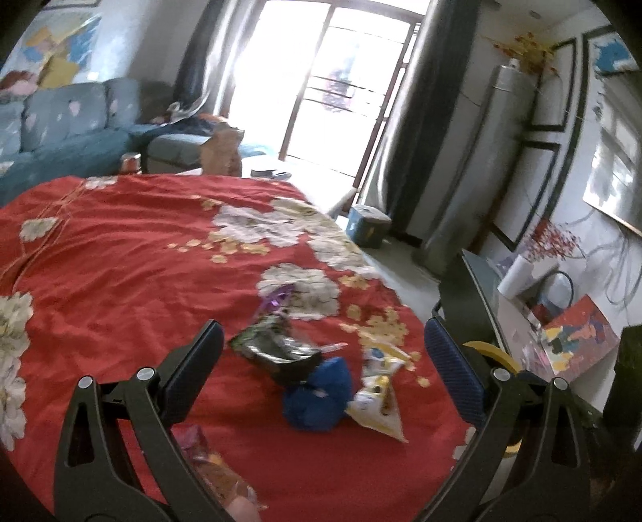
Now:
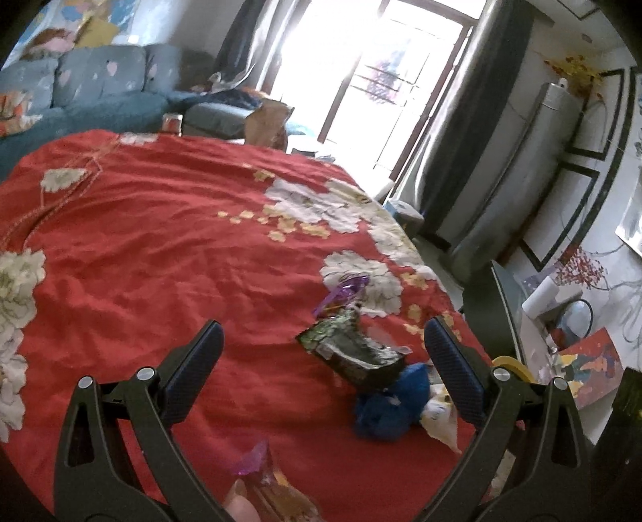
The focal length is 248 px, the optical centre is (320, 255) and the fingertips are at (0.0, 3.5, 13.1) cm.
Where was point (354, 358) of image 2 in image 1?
[270, 355]
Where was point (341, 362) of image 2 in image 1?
[260, 360]
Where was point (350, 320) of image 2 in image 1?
[271, 324]
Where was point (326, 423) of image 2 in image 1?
[260, 415]
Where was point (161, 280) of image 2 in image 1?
[123, 307]
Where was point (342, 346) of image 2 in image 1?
[261, 346]
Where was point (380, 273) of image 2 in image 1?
[317, 279]
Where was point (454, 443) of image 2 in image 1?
[397, 433]
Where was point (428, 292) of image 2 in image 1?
[369, 291]
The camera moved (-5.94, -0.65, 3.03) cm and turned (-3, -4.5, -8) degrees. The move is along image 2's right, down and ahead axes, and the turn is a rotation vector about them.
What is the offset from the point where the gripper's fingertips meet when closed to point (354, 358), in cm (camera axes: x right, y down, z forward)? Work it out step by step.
Match in image 1: (270, 355)
Lens distortion: too large to triangulate
Depth: about 16.1 cm
Right of the camera: about 2.3 cm
Down from the camera: about 7.1 cm
From the fingertips = (right, down, depth) - fingertips = (2.3, 7.1, 16.1) - (0.0, 3.5, 13.1) = (2.3, 3.6, 3.0) cm
Would the fingertips close on that exact spot? no
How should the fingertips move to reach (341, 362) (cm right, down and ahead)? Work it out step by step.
Match in image 1: (260, 360)
Lens distortion: too large to triangulate
Depth: about 16.0 cm
Right of the camera: about 1.4 cm
Down from the camera: about 7.4 cm
From the fingertips = (right, down, depth) - fingertips = (1.4, 7.4, 16.0) - (0.0, 3.5, 13.1) = (1.4, 3.9, 2.9) cm
Would the fingertips close on that exact spot? no
